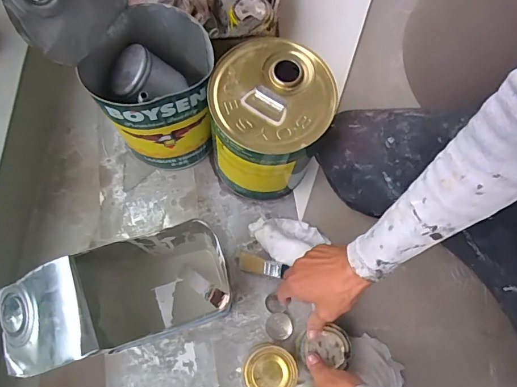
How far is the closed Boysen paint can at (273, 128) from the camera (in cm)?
60.5
